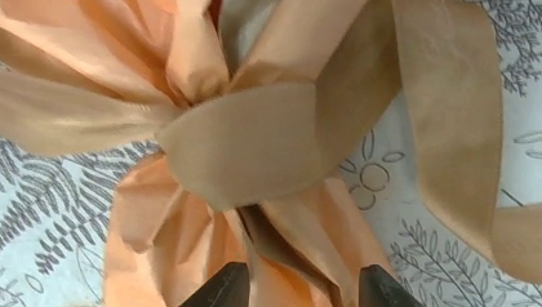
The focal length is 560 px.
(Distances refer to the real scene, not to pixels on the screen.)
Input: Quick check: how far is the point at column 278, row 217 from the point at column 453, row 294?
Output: Around 3.0 inches
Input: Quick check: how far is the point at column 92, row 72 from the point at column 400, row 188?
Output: Around 3.9 inches
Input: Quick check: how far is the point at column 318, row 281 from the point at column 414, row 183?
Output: Around 2.0 inches
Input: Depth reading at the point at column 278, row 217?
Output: Around 5.5 inches
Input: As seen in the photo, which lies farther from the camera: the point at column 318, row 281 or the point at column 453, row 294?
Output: The point at column 453, row 294
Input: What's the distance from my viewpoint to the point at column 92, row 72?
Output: Around 5.6 inches
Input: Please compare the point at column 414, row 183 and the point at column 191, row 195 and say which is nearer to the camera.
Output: The point at column 191, row 195
